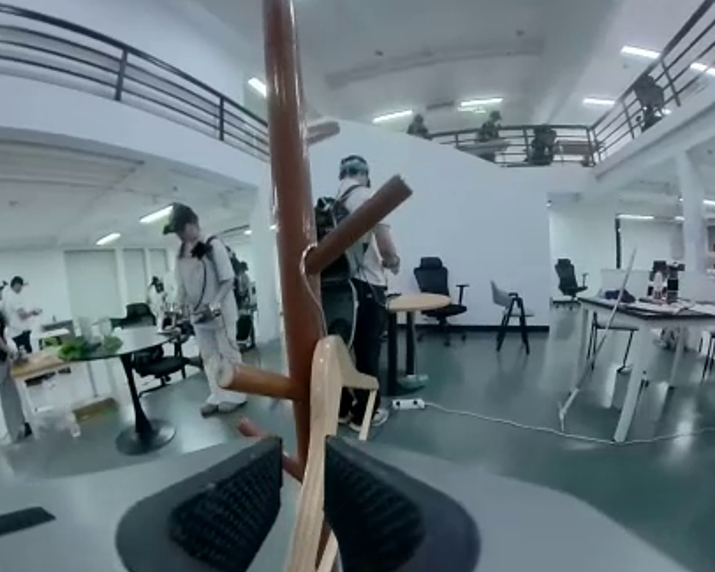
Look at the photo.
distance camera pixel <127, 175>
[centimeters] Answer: Looks like 272.1 cm.
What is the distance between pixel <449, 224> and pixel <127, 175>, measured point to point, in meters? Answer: 4.868 m
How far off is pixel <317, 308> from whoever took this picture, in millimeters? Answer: Estimated at 210 mm.
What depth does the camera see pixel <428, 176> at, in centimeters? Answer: It's about 430.5 cm away.
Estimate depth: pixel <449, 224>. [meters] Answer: Pixel <449, 224> sits about 4.251 m away.
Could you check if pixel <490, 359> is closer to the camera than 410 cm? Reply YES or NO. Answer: YES.
